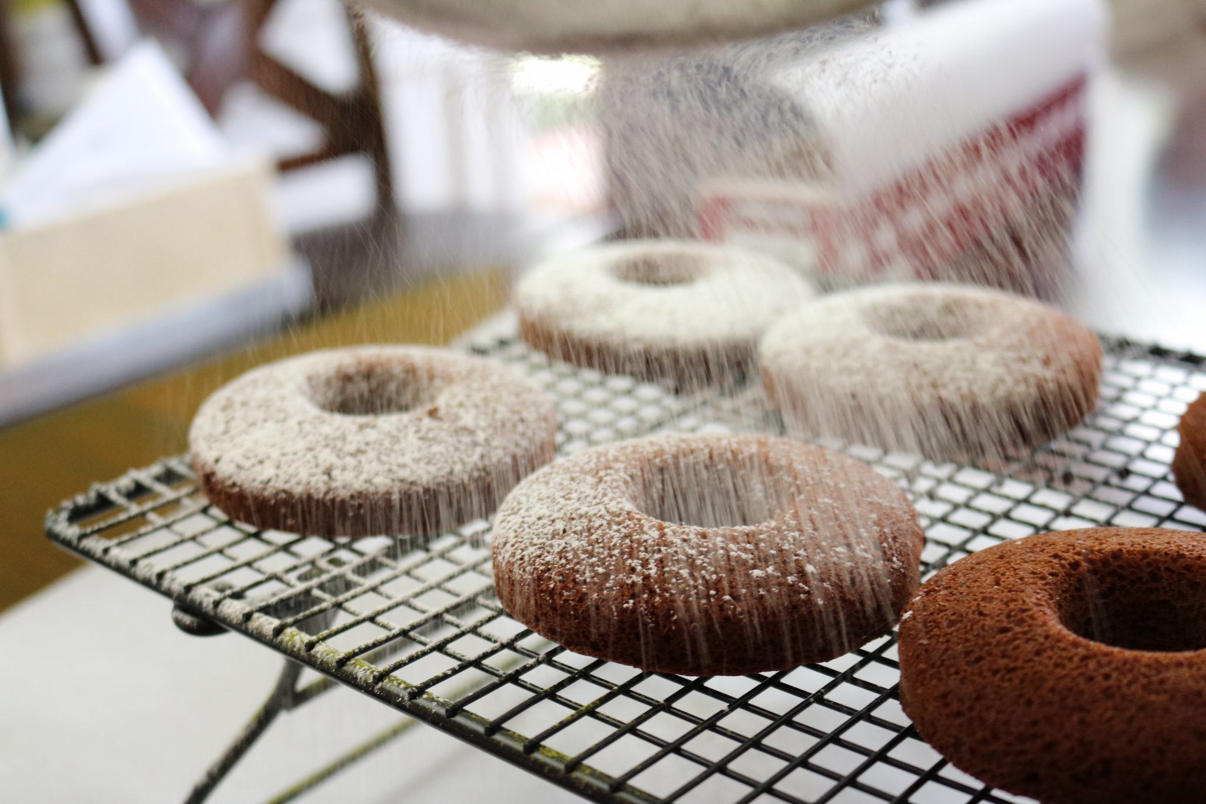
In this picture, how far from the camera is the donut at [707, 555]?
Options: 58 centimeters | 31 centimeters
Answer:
31 centimeters
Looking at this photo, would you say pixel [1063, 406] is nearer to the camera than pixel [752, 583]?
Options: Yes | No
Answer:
No
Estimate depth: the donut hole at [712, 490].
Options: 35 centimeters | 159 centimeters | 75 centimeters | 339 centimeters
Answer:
35 centimeters
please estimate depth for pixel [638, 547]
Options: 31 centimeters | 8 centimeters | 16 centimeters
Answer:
31 centimeters
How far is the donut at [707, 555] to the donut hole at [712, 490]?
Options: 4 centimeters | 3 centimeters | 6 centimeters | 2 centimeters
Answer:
4 centimeters
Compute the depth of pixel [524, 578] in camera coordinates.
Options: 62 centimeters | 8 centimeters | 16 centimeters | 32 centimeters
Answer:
32 centimeters
